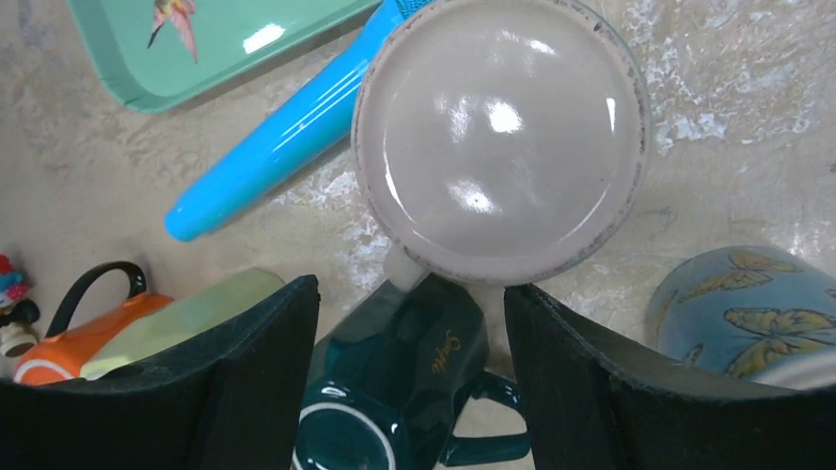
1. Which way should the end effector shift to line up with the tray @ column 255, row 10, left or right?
left
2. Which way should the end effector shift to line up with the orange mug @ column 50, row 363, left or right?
left
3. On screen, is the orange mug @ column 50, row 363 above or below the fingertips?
below
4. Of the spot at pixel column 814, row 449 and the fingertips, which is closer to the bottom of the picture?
the spot at pixel column 814, row 449
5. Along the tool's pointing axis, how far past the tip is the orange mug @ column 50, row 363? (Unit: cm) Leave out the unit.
4.6
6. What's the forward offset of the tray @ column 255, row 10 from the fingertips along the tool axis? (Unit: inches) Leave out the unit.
7.7
